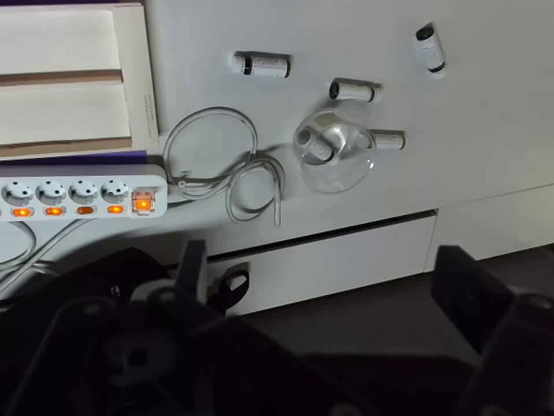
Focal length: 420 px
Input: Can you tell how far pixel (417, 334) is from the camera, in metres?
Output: around 0.894 metres
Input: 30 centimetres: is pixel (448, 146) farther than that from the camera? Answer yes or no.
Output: yes
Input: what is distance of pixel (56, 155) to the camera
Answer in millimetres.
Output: around 547 millimetres
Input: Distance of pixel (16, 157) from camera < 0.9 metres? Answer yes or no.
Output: yes
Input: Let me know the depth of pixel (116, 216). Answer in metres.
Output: around 0.613 metres
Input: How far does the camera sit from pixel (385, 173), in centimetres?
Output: around 77.6 centimetres
